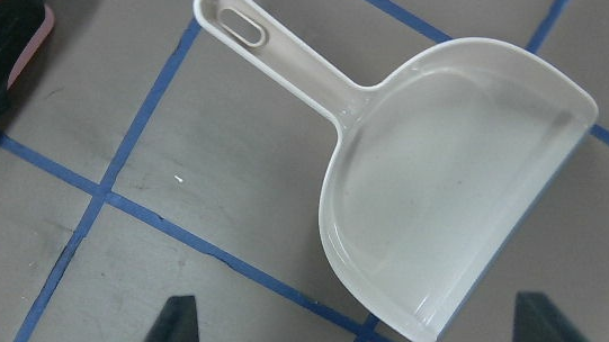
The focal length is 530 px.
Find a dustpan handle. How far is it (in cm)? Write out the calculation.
Location: (236, 16)
Edge pixels: (263, 71), (293, 34)
Apparent size = √((293 − 263)² + (71 − 34)²) = 48 px
True size ≈ 3.4 cm
Distance = focal length × true size / apparent size = 530 × 3.4 / 48 = 37.5 cm
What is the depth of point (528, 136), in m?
0.42
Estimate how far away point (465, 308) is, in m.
0.43
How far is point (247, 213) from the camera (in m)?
0.42
